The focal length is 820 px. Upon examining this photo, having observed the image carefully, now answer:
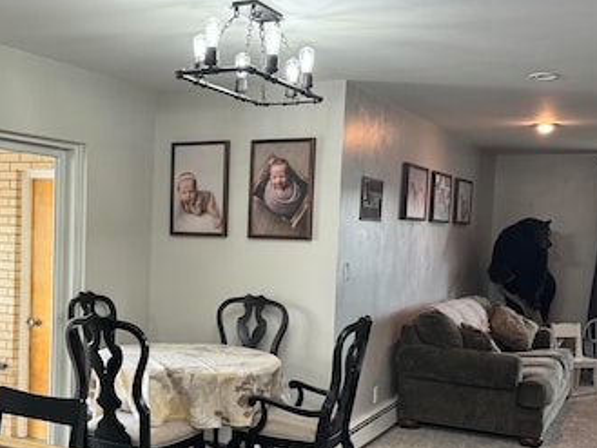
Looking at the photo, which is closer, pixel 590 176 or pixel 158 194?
pixel 158 194

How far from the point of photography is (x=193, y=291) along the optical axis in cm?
531

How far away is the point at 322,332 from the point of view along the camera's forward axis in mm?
4966

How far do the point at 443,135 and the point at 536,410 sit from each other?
8.53 ft

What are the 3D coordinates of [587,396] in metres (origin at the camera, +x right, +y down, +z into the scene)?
(2.58, 1.57, 7.75)

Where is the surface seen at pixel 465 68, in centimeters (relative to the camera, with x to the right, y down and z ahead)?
(88, -83, 459)

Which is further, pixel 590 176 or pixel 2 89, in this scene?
pixel 590 176

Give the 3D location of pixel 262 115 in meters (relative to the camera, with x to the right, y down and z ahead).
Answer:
(-0.23, -0.67, 5.14)

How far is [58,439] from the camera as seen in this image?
4667 millimetres

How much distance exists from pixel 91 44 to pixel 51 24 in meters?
0.40

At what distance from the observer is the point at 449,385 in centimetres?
596

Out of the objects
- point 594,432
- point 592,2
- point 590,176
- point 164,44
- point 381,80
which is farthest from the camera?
point 590,176

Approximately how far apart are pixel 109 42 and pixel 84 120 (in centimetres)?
83

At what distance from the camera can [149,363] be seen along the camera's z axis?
13.1 ft

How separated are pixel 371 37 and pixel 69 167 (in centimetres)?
194

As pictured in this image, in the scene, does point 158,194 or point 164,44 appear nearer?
point 164,44

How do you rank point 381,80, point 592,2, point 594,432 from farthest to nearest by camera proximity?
point 594,432, point 381,80, point 592,2

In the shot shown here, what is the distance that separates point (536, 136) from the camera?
7723 millimetres

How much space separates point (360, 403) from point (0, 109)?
3021 mm

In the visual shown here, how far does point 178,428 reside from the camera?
3853 millimetres

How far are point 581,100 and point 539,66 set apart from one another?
126cm

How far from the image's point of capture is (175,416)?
3.91 m

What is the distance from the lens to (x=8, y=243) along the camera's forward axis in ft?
14.6
